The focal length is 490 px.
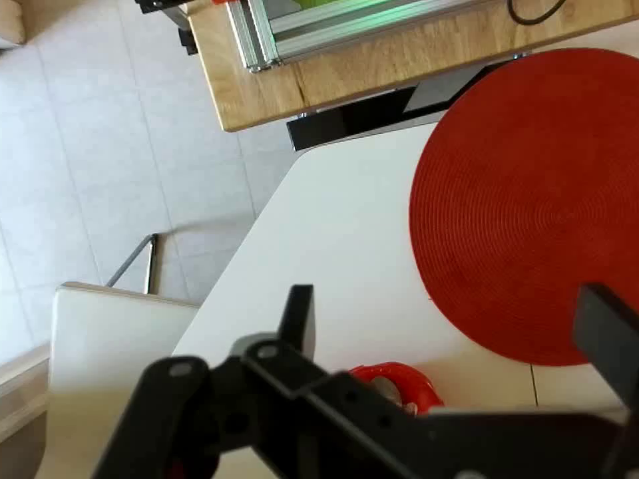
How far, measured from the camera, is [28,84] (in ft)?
4.647

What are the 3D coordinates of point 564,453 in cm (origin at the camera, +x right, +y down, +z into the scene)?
(4.3, 3.7, 8.2)

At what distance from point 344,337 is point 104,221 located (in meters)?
1.085

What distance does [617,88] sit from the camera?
0.521 m

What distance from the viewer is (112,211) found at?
4.755 feet

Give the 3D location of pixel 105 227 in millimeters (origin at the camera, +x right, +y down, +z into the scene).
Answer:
(-613, -33, 1458)

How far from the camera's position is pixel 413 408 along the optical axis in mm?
543

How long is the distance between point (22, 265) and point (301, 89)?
4.231 feet

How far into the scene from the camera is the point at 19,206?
147.3cm

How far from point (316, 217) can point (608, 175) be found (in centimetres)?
34.0

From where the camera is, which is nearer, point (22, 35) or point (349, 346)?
point (349, 346)

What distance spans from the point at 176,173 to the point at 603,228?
1146mm

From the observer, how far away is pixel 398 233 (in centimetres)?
57.7

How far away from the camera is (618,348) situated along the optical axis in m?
0.129

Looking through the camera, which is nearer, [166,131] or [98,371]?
[98,371]

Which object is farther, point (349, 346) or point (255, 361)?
point (349, 346)

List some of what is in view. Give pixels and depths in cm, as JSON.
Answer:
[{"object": "white table", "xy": [359, 213], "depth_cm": 57.8}, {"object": "pale chair", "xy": [120, 326], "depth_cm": 85.2}, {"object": "mat", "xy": [567, 207], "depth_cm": 54.5}]

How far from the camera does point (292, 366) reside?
0.111 metres
